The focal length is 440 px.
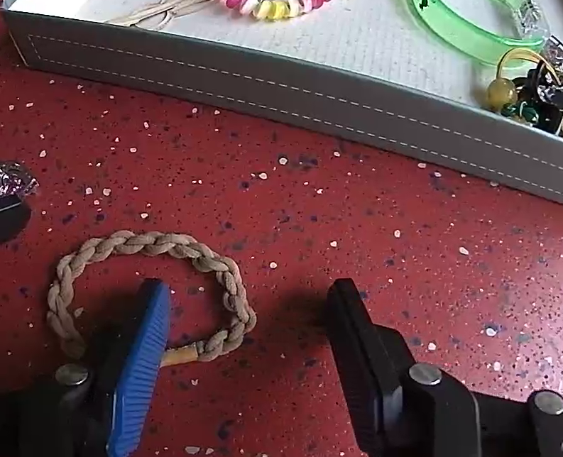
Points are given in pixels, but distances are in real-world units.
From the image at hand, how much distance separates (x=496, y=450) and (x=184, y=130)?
5.45 inches

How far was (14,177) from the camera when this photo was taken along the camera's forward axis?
13.8 centimetres

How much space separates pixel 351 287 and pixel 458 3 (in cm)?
16.9

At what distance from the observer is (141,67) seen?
0.142m

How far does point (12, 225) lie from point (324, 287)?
9.9 cm

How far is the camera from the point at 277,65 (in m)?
0.126

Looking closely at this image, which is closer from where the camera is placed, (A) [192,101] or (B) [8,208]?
(B) [8,208]

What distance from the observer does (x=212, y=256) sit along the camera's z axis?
0.130m

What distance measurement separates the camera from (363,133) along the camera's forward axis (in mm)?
147

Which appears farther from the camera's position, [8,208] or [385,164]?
[385,164]

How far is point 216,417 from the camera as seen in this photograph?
0.380ft

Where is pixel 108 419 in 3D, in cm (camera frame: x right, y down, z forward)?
(-3.0, 3.5, 6.9)

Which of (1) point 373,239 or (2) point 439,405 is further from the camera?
(1) point 373,239

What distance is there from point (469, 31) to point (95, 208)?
16.8 centimetres

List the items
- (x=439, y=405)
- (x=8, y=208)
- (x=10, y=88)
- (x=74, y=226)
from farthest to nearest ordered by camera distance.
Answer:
(x=10, y=88) > (x=74, y=226) > (x=8, y=208) > (x=439, y=405)

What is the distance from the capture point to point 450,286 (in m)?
0.137

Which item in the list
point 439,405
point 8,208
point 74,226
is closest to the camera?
point 439,405

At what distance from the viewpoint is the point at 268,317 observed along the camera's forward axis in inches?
5.07

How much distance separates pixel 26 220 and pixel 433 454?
127mm

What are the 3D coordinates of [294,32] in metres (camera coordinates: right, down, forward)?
(0.007, -0.083, 0.172)

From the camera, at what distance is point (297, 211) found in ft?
0.470

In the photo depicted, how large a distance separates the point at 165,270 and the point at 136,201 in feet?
0.089

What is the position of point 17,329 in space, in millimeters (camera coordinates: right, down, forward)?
(-83, 35, 119)
